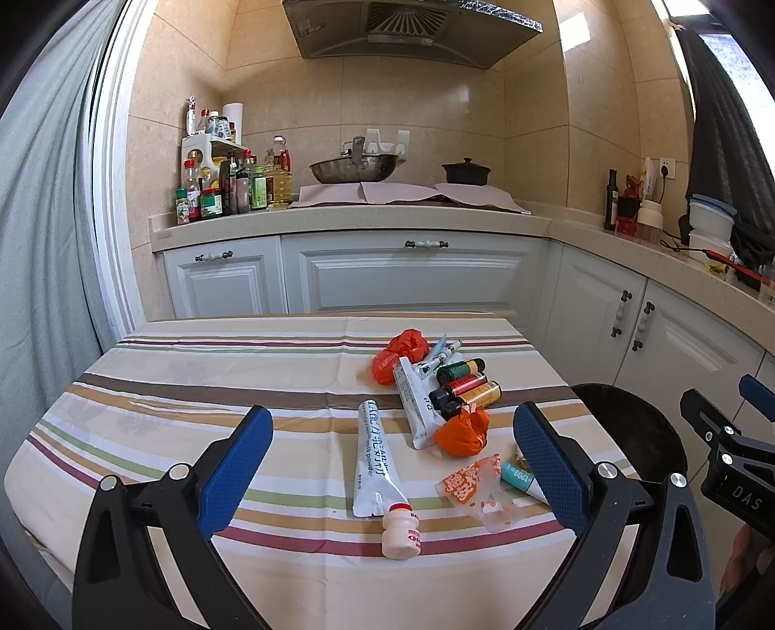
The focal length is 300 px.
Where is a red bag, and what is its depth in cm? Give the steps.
Pixel: (410, 344)
Edge pixels: (373, 377), (422, 336)
Apparent size = sqrt((422 - 373)^2 + (377 - 336)^2) = 64 px
Physical size: about 8.0 cm
Distance from the camera = focal length * physical size / apparent size = 300 * 8.0 / 64 = 37.5 cm
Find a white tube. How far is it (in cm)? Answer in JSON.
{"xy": [378, 486], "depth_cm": 20.3}
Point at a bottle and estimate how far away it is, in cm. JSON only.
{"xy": [402, 524], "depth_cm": 16.4}
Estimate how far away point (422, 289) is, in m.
0.843
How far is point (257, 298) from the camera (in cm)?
77.8
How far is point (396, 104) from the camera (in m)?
1.040
